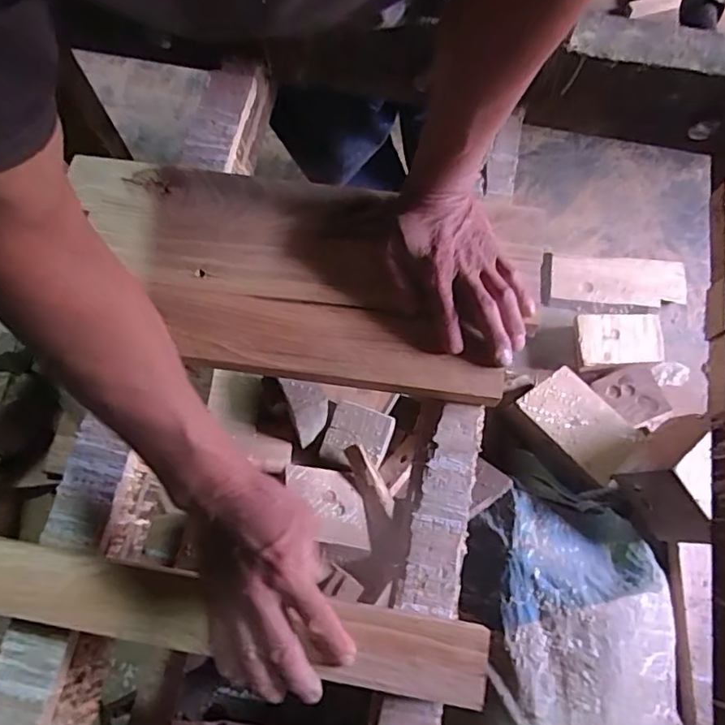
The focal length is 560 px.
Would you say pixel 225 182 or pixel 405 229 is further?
pixel 225 182

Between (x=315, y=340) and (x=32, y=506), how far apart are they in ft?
2.685

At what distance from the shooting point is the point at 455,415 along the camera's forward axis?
20.43 inches

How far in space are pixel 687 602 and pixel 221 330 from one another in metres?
0.941

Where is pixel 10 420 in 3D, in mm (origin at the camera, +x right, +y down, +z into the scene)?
(-633, 104, 1034)

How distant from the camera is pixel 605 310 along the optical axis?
1.272m

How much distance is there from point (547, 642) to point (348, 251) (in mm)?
637

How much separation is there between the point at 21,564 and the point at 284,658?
0.728 ft

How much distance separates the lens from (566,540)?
949mm

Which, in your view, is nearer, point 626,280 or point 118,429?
point 118,429

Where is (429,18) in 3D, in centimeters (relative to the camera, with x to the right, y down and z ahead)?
(6.9, -35.2, 57.1)

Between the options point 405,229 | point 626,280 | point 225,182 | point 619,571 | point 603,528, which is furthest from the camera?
point 626,280

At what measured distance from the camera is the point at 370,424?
1.120 metres

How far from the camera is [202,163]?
60.2 cm

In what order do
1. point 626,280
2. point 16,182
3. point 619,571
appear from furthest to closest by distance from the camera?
1. point 626,280
2. point 619,571
3. point 16,182

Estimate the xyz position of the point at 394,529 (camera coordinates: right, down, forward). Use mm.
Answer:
(58, 301, 1020)

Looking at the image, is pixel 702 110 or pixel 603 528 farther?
pixel 603 528

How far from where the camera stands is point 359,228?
0.537 meters

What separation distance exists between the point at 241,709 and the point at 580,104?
1075 millimetres

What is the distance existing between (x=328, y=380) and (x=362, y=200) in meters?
0.180

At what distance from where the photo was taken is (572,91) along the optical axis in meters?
0.611

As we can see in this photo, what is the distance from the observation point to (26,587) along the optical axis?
44.0 cm

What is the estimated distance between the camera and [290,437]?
3.677 feet
